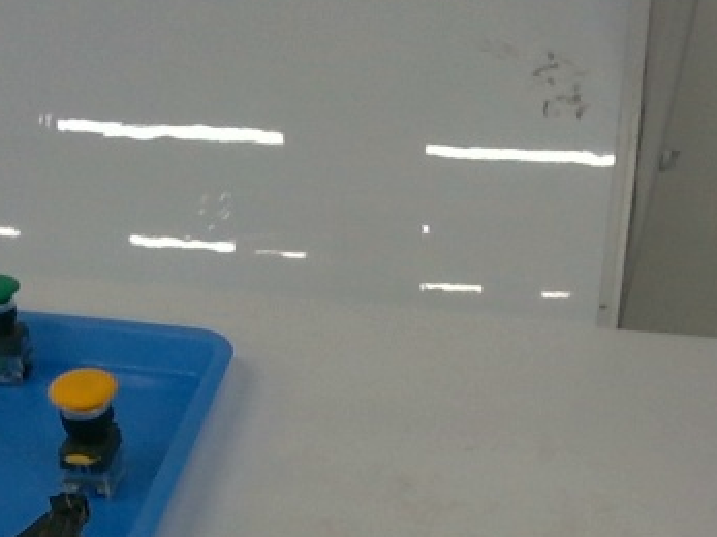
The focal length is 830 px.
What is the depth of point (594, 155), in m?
0.752
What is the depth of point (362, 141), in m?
0.760
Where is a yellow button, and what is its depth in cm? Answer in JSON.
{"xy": [83, 389], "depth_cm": 47.5}
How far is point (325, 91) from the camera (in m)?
0.756
